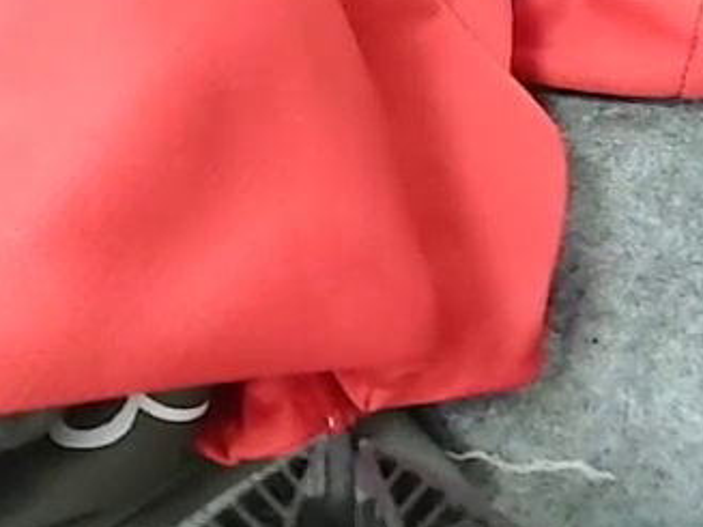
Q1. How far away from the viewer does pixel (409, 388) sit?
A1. I'd estimate 16.8 cm.

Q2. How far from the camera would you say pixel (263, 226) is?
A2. It's about 13.3 cm away.

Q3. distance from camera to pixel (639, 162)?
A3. Around 22.0 cm.

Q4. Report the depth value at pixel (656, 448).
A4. It's 18.8 cm away.

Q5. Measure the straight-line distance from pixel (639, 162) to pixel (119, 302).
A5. Roughly 14.0 cm.

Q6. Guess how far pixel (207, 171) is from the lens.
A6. About 13.2 cm from the camera.

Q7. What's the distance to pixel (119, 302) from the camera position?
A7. Somewhere near 11.9 cm.

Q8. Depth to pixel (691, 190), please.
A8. The depth is 21.5 cm.

